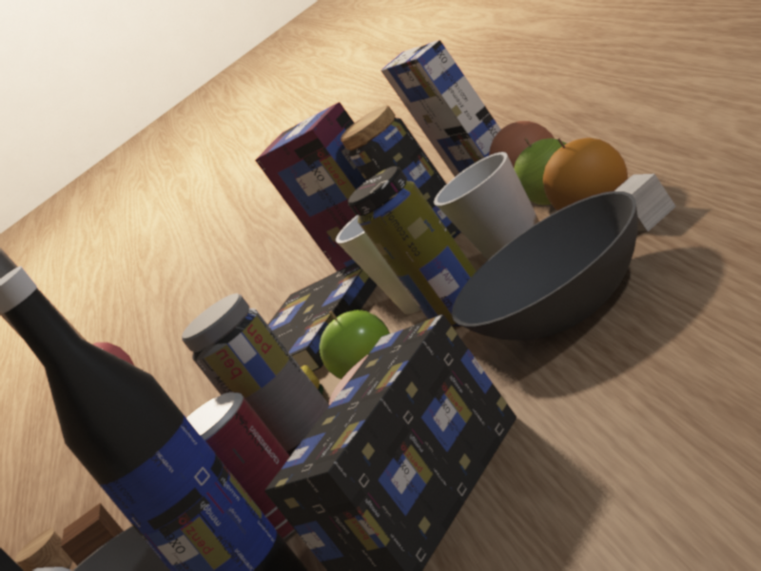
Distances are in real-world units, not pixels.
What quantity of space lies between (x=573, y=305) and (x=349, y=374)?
0.22m

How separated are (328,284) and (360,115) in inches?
36.36

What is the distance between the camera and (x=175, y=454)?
1.03m

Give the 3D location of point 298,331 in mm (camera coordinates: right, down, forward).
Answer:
(-84, 47, 1543)

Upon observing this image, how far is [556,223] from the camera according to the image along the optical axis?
50.05 inches

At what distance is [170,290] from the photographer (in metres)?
2.25

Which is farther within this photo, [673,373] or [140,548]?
[140,548]

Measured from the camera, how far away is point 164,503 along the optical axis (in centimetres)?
102.7

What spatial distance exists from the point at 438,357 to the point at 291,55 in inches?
111.10

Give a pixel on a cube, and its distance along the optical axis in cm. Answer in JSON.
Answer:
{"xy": [88, 533], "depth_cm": 136.2}

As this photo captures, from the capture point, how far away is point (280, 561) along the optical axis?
41.94 inches

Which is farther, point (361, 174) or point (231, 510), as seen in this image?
point (361, 174)

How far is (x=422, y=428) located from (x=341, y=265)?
2.156 feet

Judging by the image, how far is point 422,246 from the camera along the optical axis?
4.291 ft

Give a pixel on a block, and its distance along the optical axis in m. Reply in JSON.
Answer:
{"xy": [648, 199], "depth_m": 1.248}

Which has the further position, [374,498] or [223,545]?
[223,545]

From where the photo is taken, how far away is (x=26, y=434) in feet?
6.68

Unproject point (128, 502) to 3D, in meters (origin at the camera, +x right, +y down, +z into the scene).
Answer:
(-0.173, 0.149, 1.031)

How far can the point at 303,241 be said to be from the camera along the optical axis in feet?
6.52
